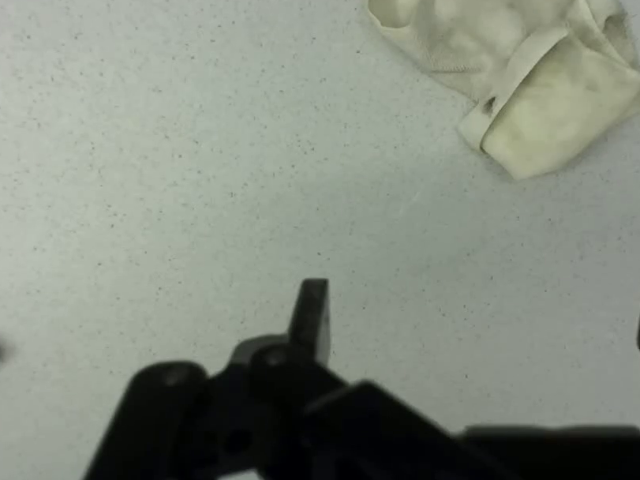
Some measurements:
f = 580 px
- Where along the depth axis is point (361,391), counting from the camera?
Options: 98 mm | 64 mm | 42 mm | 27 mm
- 98 mm
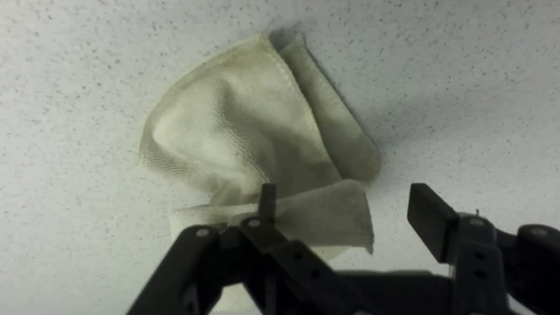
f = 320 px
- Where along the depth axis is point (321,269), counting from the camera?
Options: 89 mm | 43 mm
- 89 mm
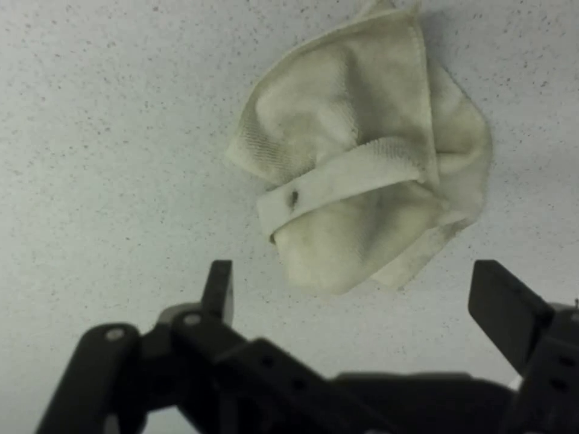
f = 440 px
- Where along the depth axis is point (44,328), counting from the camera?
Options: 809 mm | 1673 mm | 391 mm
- 391 mm
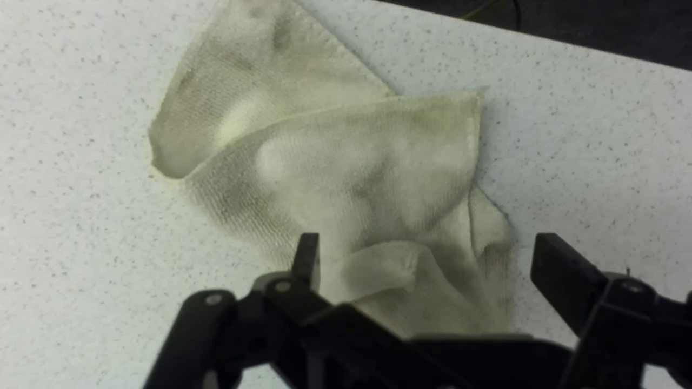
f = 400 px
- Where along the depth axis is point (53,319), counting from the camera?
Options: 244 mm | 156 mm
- 244 mm
